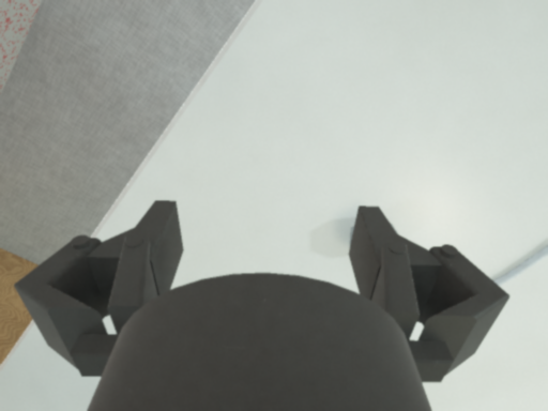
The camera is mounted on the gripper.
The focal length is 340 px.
[request] Distance of point <17, 171> relative to point <244, 241> (inches)? A rough figure will do. Reply in plain English.
[reply] The 3D distance between point <244, 241> and point <17, 171> comes to 37 in.
[request] quick q: point <17, 171> under 22 in from the cam?
[reply] no
[request] From this vantage point, how far off is point <246, 153> (inches)? A rough figure will do. Reply in plain English.
[reply] From the lens, point <246, 153> is about 7 in away.
[request] Work out which of point <448, 96> and point <244, 241> is closer to the camera. Reply in plain English.
[reply] Measured from the camera, the closer of point <448, 96> and point <244, 241> is point <448, 96>.
